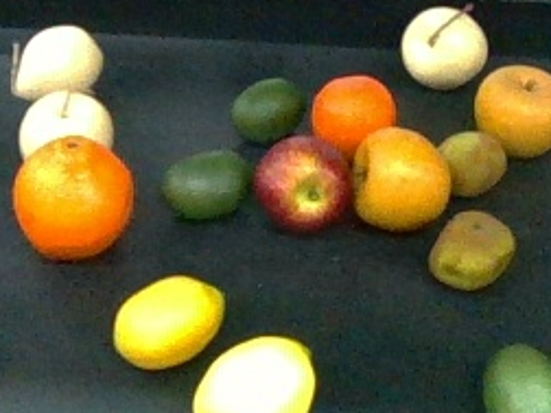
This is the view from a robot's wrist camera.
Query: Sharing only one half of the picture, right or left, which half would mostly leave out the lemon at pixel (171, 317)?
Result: right
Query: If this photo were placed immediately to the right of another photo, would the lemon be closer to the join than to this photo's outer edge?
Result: yes
